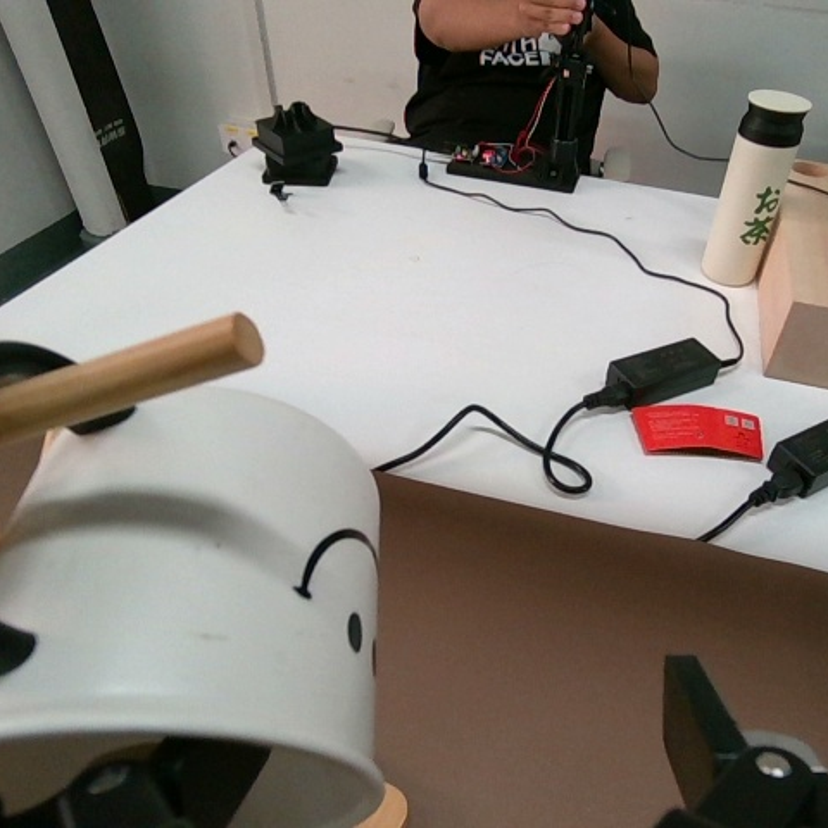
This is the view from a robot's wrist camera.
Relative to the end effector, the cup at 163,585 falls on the left.
